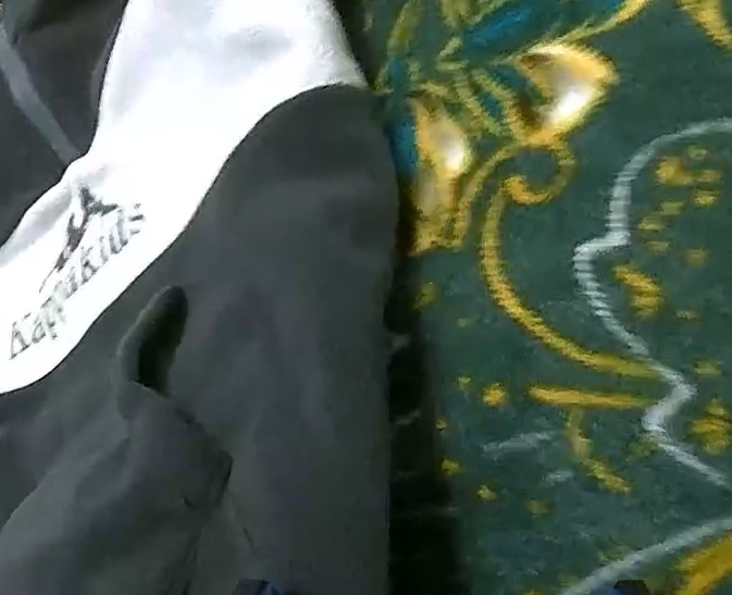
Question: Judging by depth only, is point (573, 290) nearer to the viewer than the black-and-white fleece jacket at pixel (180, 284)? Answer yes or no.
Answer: yes

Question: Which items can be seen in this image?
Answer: A garment and a patterned textile.

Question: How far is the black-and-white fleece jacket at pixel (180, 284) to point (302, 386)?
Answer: 82 mm

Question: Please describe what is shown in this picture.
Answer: A dark garment with a white section bearing printed lettering lies on a green patterned textile decorated with yellow, blue and white designs.

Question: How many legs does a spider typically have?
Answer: A spider typically has eight legs.

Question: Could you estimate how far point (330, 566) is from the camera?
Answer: 126 mm

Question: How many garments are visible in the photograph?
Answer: There is one garment visible.

